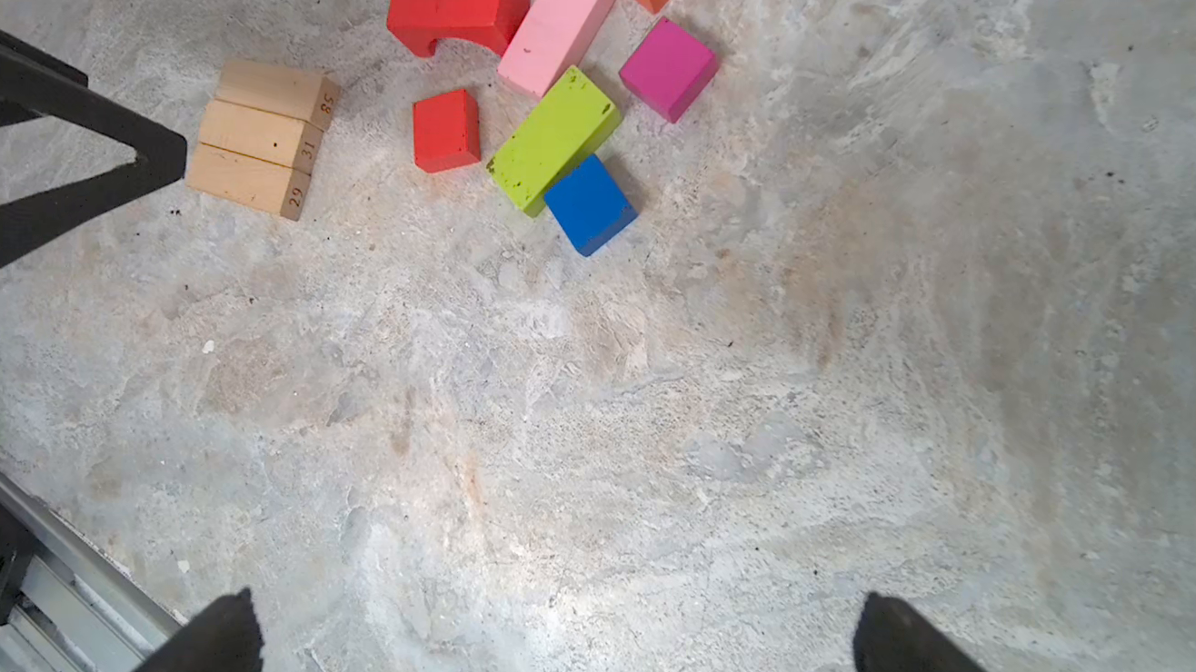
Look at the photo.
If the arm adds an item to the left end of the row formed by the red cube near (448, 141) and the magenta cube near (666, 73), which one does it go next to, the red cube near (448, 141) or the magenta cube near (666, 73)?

The red cube

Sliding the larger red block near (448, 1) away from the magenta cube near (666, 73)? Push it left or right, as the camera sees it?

Left

